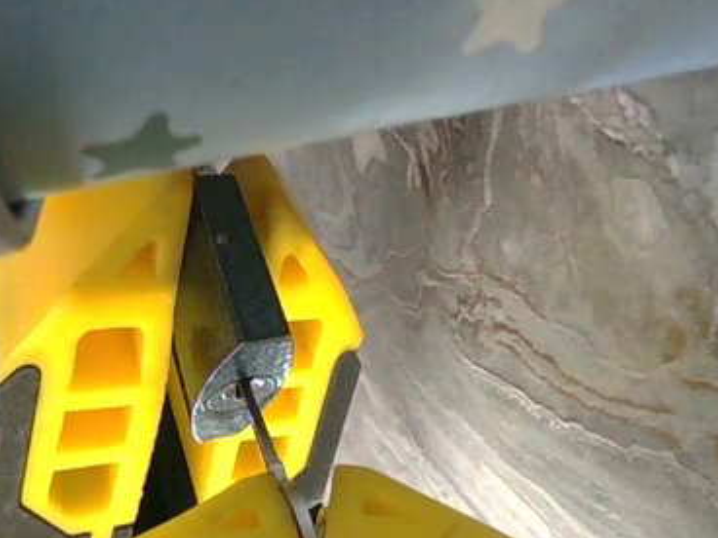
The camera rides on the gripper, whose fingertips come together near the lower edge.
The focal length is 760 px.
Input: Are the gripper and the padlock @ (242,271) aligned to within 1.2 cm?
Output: no
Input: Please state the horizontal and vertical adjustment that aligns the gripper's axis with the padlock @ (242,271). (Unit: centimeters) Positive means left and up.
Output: (+0.9, +2.2)
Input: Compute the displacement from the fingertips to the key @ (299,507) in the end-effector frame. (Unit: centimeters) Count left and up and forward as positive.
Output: (+0.1, +1.1, -0.9)
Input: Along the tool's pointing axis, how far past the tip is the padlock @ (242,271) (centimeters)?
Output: 2.2
